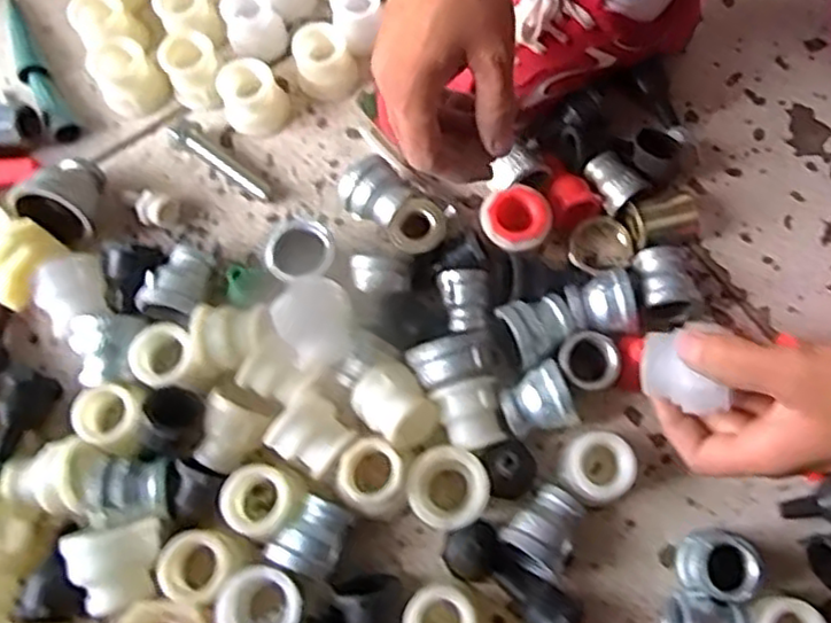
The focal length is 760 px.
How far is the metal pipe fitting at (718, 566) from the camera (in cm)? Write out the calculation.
Edge pixels: (673, 563), (764, 563)
True size: about 5.1 cm
Size in the image = 764 - 673 = 91 px
Distance = focal length * true size / size in the image = 760 * 5.1 / 91 = 42.6 cm
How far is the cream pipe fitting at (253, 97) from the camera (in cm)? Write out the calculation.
Edge pixels: (253, 58), (253, 137)
True size: about 5.4 cm
Size in the image = 137 - 58 = 79 px
Distance = focal length * true size / size in the image = 760 * 5.4 / 79 = 51.9 cm
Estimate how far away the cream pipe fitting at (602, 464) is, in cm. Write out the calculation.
Edge pixels: (556, 468), (638, 468)
True size: about 4.8 cm
Size in the image = 638 - 556 = 82 px
Distance = focal length * true size / size in the image = 760 * 4.8 / 82 = 44.5 cm
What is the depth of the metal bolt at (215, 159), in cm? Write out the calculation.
Edge pixels: (171, 123), (275, 198)
True size: about 8.6 cm
Size in the image = sqrt((275 - 171)^2 + (198 - 123)^2) = 128 px
Distance = focal length * true size / size in the image = 760 * 8.6 / 128 = 51.1 cm
